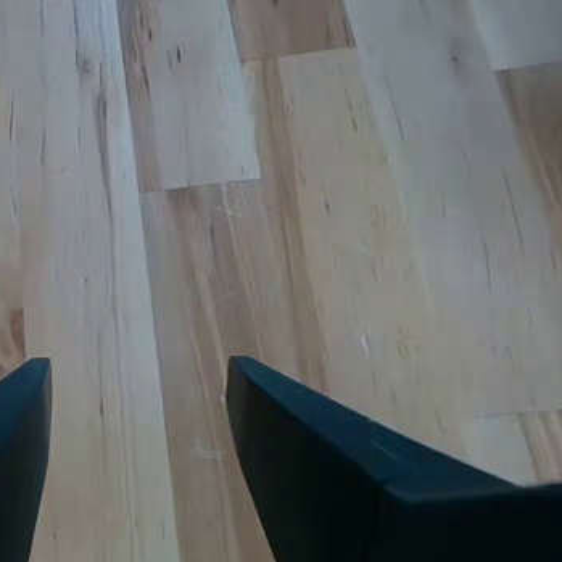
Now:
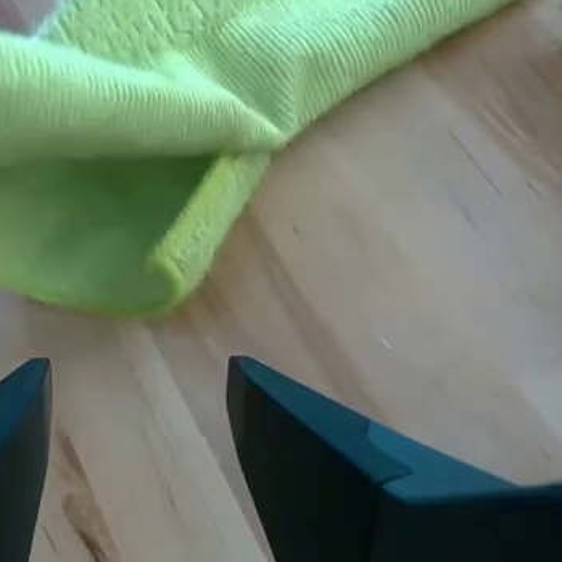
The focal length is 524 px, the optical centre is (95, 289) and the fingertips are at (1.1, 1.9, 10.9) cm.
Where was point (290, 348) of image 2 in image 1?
[276, 329]
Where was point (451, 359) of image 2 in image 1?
[416, 379]
